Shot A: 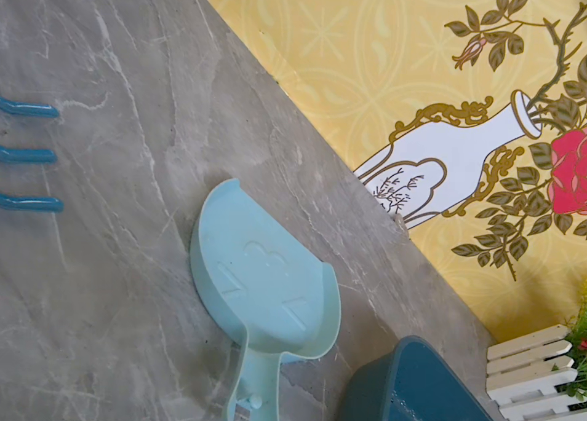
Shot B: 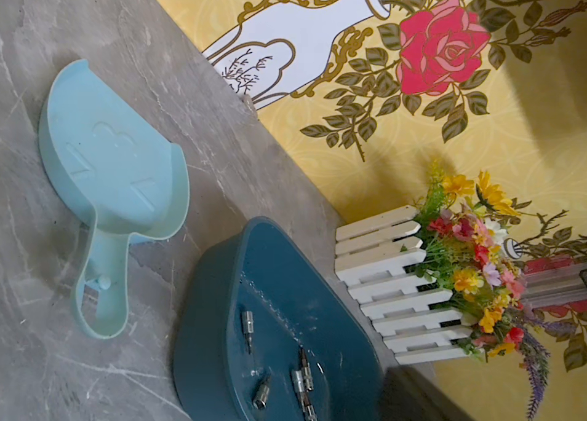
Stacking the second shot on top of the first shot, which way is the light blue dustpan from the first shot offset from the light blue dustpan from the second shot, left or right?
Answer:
right
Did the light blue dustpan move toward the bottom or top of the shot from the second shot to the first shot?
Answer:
bottom
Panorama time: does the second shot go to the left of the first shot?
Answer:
no
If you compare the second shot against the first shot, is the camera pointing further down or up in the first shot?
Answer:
up
